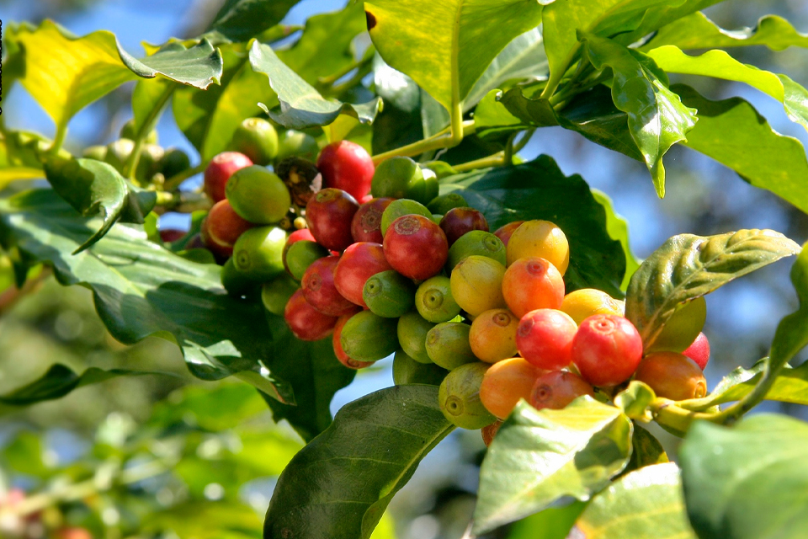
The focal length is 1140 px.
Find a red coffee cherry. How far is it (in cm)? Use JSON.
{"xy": [607, 349], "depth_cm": 21.8}
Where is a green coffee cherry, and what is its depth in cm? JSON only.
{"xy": [465, 397], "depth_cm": 23.2}
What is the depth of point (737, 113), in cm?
29.6
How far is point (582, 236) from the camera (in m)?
0.28
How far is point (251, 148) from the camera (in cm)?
33.0
